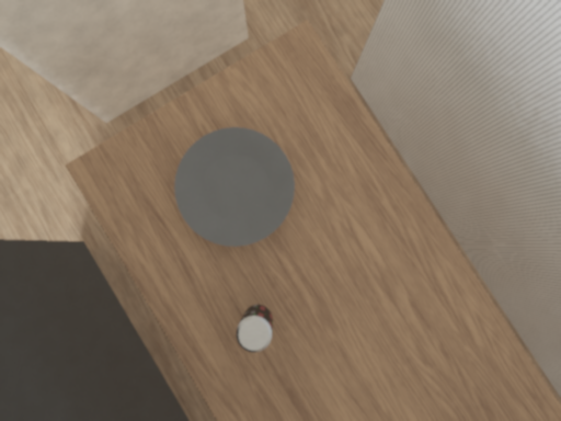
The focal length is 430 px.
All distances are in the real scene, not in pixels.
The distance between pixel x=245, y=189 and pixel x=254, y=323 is 0.255 metres.
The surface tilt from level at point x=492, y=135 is 90 deg.
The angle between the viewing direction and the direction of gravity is 5 deg.
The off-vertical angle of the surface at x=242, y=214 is 89 deg.
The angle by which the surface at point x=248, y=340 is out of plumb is 89 deg.
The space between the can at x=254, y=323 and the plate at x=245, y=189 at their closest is 0.106 metres.
